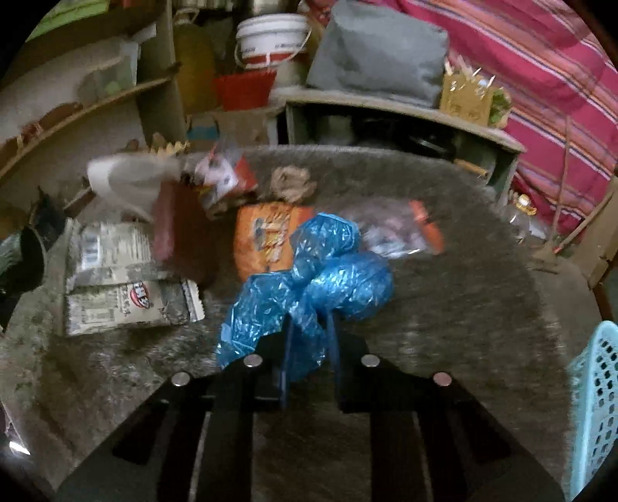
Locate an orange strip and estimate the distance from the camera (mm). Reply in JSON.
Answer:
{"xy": [427, 226], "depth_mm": 189}

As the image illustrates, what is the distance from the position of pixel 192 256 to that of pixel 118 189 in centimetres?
6.8

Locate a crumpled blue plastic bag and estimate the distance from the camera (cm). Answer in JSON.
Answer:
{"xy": [317, 270], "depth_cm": 12.4}

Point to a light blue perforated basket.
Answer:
[595,402]

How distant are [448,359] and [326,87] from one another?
0.908m

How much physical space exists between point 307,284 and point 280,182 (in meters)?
0.148

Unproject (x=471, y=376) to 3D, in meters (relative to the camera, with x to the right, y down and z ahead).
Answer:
(0.109, 0.083, 0.117)

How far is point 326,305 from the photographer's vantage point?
0.378 feet

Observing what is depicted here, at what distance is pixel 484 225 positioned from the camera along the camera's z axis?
225 mm

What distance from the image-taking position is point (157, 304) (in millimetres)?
145

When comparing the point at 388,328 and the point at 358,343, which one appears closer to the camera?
the point at 358,343

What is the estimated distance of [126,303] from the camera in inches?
5.01

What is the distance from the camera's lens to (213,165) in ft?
0.611

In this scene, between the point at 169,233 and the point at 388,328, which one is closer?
the point at 169,233

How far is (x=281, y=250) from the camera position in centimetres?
17.7

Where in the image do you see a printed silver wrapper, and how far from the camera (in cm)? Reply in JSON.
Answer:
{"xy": [124, 278], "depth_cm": 13.4}

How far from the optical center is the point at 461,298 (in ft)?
0.533

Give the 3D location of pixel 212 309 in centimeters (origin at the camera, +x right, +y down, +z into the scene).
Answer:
(-7.4, 4.2, 16.7)

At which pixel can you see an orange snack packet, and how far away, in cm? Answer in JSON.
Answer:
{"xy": [267, 235], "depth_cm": 18.6}

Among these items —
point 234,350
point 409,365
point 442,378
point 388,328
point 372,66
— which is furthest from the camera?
point 372,66

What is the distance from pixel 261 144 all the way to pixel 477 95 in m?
0.651

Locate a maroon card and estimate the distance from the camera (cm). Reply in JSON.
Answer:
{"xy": [182, 231], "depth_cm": 13.3}

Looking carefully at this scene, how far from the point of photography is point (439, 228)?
22.4 cm
